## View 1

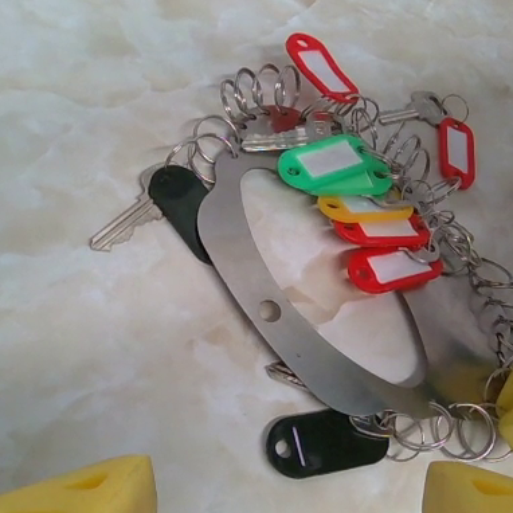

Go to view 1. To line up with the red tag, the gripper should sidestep right.
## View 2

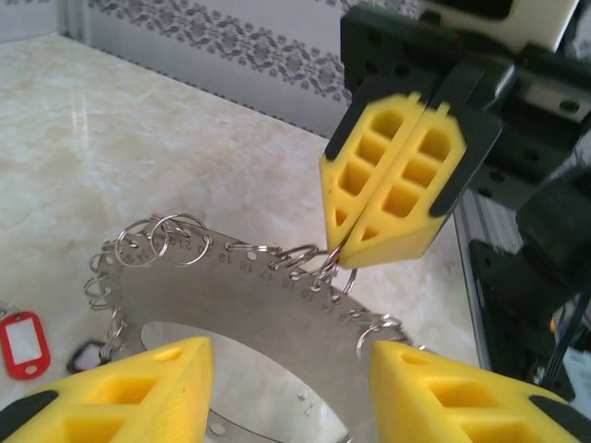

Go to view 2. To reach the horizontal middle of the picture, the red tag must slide right.
